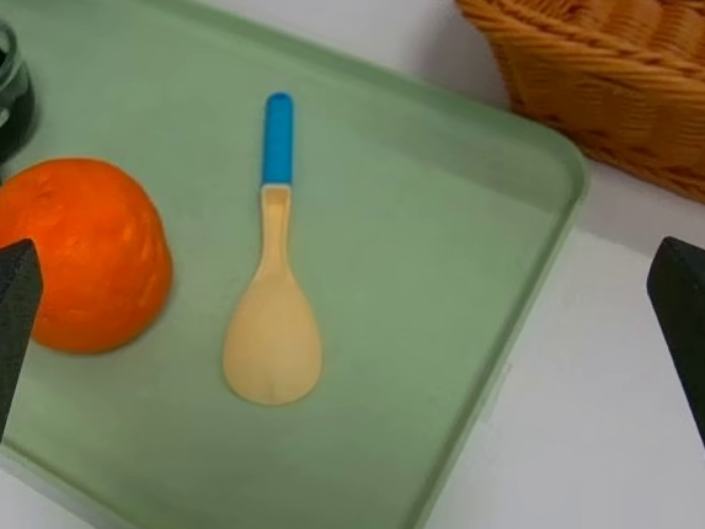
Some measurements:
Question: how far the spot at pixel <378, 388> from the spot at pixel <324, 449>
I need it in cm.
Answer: about 3.5 cm

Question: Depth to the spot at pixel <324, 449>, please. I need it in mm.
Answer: about 312 mm

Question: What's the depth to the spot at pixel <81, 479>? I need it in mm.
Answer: about 299 mm

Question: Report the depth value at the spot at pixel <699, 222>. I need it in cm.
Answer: about 39.3 cm

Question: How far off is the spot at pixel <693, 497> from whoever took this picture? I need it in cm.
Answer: about 31.1 cm

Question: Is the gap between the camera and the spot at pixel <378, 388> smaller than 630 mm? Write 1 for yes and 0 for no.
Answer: 1

